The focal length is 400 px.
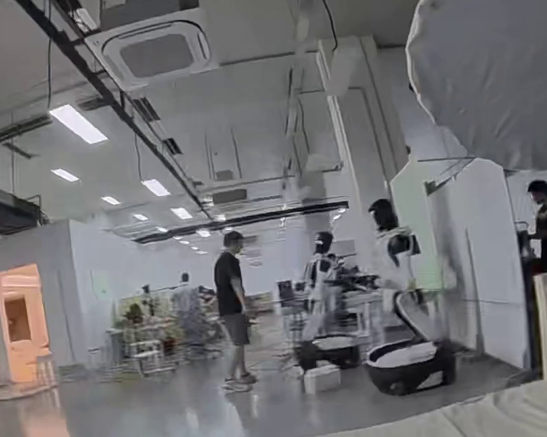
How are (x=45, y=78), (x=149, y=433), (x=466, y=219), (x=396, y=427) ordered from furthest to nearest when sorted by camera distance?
1. (x=45, y=78)
2. (x=466, y=219)
3. (x=149, y=433)
4. (x=396, y=427)

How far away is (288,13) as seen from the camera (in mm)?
6012

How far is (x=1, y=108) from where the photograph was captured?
242.55 inches

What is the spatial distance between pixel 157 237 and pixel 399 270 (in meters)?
5.78

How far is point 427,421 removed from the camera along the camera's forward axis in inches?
43.08

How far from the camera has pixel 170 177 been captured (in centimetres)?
815.2

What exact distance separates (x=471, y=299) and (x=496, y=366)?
32.09 inches

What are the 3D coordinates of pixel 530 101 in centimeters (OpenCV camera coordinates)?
(89.8, -46.2, 124.6)

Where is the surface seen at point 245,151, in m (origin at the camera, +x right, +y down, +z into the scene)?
(-0.585, -1.478, 8.868)

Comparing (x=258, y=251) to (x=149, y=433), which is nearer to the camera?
(x=149, y=433)

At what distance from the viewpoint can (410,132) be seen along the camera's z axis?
690.8 centimetres

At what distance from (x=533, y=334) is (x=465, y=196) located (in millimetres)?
1408

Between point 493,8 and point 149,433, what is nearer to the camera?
point 493,8

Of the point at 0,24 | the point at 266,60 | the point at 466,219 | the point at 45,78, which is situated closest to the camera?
the point at 466,219

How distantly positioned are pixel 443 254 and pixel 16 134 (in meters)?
5.62

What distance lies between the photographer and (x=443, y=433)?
975mm

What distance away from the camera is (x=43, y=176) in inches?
296.15

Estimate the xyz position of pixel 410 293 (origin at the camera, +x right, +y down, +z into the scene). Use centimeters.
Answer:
(110.8, 55.9, 310.7)

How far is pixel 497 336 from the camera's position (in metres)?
3.11

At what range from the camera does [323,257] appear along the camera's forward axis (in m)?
4.25

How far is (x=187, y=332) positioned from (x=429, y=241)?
4152mm

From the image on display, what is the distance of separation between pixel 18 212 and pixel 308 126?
5772mm

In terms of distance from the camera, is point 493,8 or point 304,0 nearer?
point 493,8
